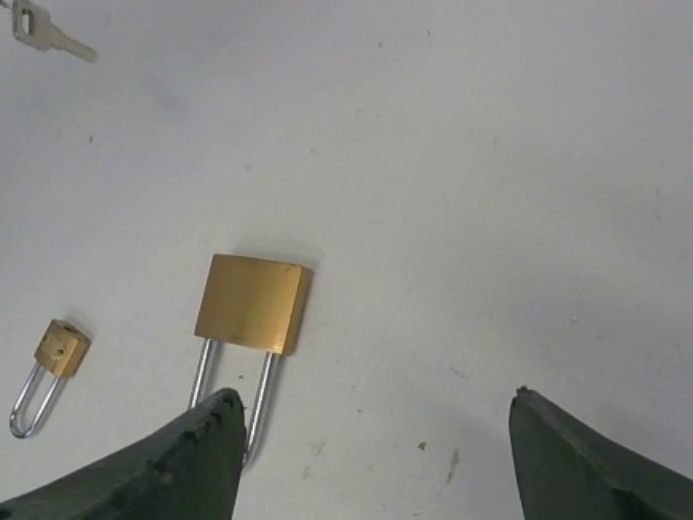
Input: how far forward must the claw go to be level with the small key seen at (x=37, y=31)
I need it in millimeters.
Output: Around 186 millimeters to go.
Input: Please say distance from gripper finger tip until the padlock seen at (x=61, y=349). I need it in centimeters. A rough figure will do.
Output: The fingertips are 28 centimeters from the padlock seen at (x=61, y=349).
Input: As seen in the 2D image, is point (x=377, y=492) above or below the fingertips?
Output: Point (x=377, y=492) appears below the fingertips in the 2D image.
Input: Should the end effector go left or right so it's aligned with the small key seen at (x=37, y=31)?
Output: Left.
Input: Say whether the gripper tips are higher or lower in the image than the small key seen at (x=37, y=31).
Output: The gripper tips are lower in the image.
